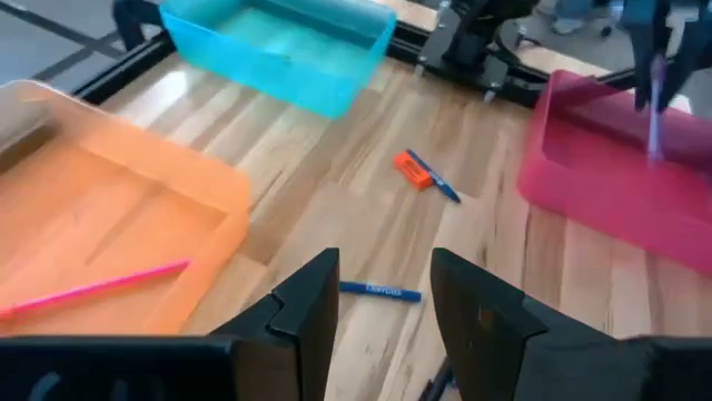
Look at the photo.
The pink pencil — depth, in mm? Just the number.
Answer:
282
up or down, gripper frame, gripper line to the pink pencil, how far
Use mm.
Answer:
down: 115
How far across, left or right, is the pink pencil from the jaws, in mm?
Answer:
left: 266
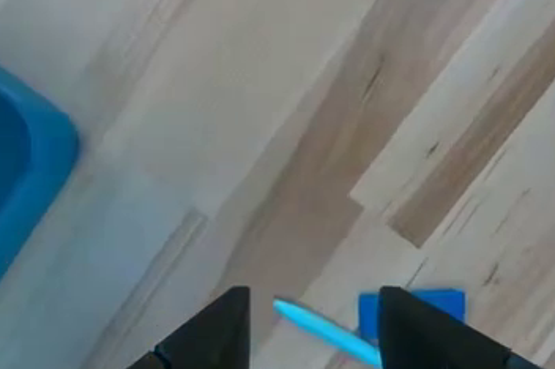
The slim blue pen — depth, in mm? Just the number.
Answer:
251
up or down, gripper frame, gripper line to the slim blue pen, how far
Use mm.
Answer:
down: 78
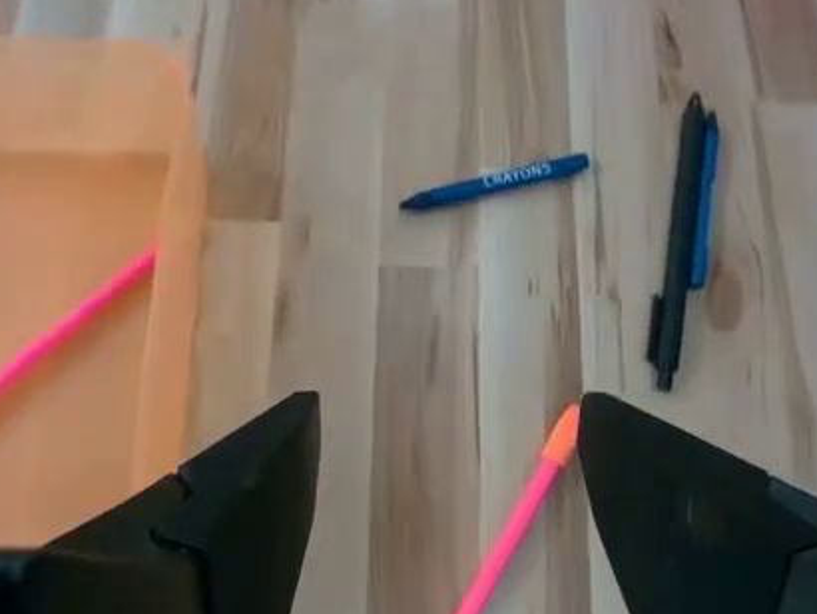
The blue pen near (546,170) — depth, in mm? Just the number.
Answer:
298
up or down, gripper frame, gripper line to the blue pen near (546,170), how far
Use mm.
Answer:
up: 16
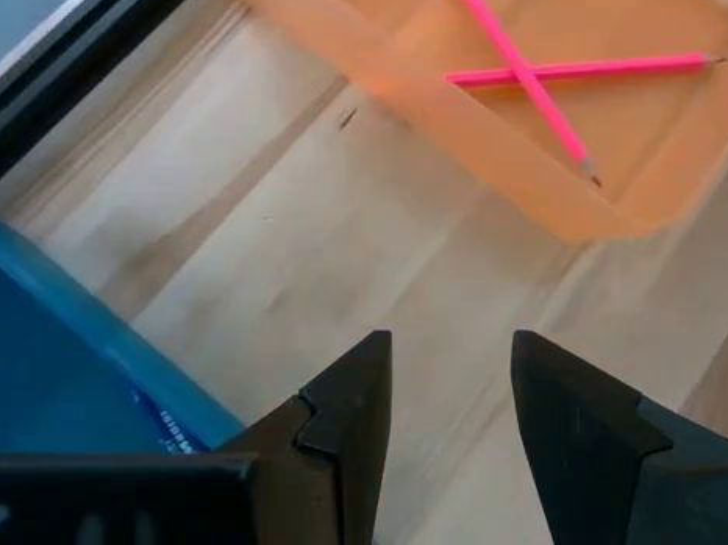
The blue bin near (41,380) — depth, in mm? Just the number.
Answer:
223
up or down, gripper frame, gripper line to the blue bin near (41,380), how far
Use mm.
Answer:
down: 68
